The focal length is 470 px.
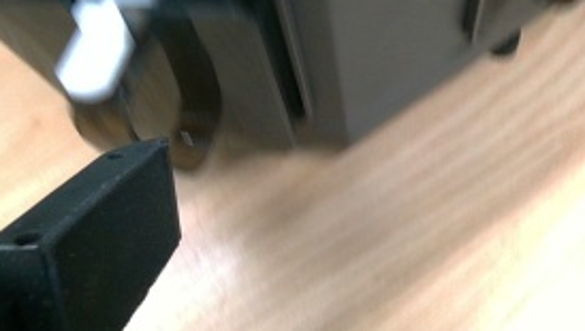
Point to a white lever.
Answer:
[103,37]

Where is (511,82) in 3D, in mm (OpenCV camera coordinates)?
(109, -41, 219)

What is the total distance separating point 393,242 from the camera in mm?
197

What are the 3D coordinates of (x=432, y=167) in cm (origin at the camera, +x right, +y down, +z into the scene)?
(6.4, 0.1, 20.8)

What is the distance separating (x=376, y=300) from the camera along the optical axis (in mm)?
188

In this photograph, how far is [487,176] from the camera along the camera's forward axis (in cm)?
20.2

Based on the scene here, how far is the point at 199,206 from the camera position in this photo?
0.713 feet

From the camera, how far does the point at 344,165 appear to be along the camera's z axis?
215 millimetres

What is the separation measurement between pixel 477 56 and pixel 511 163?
0.179 ft

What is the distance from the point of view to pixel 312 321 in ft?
0.62

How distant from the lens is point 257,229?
0.21m

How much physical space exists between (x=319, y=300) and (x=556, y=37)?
0.18 m

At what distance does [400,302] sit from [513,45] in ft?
0.46

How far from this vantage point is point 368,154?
21.5 cm

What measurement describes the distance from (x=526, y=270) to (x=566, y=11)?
0.472 feet
